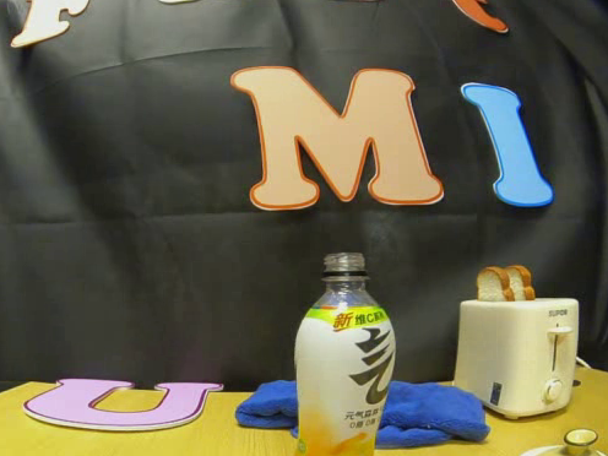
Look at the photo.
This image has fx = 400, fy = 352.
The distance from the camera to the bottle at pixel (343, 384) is 21.1 centimeters.
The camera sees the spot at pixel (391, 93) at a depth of 76.5 centimeters.
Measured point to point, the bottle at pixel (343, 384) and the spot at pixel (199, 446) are 26.7 centimeters apart.
